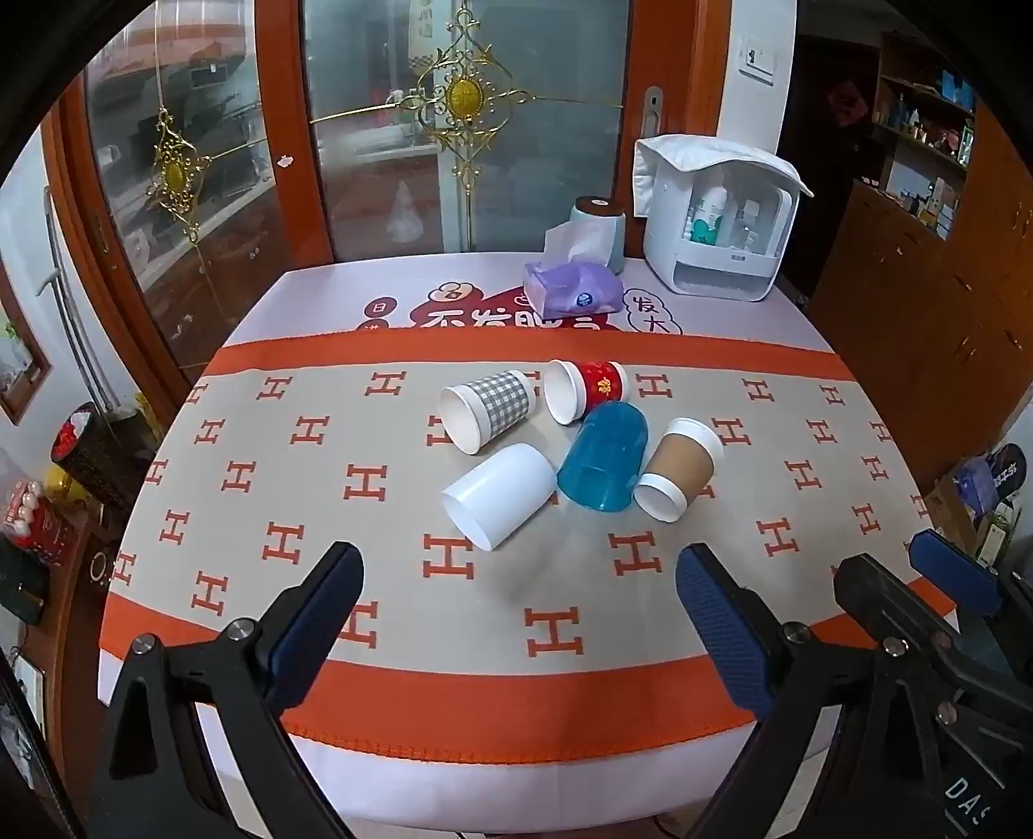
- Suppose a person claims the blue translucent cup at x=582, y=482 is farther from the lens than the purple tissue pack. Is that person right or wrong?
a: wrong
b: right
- a
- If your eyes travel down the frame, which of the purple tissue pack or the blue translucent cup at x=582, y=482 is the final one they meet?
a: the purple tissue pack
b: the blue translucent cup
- b
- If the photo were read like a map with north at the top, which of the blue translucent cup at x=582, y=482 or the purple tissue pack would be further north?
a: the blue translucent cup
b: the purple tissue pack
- b
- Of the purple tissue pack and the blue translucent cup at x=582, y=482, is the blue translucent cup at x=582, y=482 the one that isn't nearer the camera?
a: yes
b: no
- b
